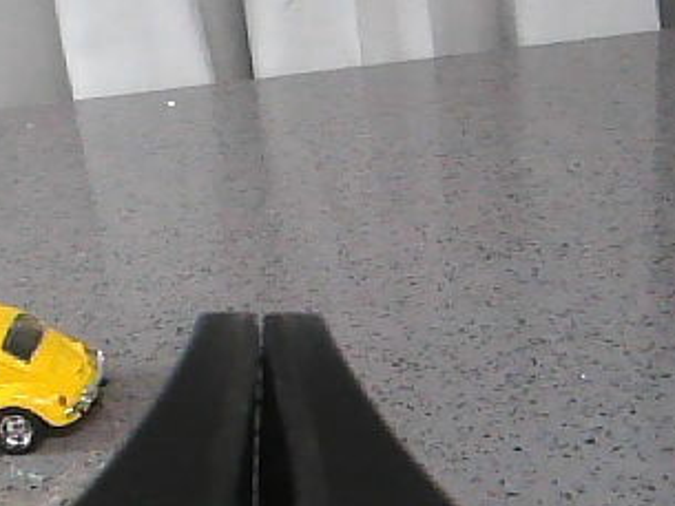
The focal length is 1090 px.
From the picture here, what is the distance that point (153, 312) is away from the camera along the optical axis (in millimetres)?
446

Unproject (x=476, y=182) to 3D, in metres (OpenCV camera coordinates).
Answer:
(0.067, -0.034, 0.531)

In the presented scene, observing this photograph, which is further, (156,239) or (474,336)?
(156,239)

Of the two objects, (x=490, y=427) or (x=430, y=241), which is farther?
(x=430, y=241)

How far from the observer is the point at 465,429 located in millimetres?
351

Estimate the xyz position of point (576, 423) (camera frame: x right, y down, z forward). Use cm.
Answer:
(7.2, 5.1, 34.8)

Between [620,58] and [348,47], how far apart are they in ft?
0.58

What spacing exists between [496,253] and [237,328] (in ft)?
1.17

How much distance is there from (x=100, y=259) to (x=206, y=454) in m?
0.42

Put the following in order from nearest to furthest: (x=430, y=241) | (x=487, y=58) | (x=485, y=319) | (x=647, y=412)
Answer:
1. (x=647, y=412)
2. (x=485, y=319)
3. (x=430, y=241)
4. (x=487, y=58)

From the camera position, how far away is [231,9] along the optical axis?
754mm

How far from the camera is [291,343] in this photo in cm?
10.5

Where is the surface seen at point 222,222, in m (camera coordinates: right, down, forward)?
(-0.055, -0.015, 0.523)

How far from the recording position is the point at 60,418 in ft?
1.21

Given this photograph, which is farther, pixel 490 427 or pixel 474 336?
pixel 474 336

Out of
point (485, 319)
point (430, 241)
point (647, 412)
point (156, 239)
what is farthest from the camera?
point (156, 239)

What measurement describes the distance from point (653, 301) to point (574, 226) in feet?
0.24

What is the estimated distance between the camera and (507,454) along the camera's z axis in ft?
1.10

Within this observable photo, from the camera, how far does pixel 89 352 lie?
1.296 feet

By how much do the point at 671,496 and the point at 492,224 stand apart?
19.1cm

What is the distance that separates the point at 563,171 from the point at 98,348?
0.790 feet

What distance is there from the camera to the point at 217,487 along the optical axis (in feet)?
0.27

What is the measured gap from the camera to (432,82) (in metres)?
0.69
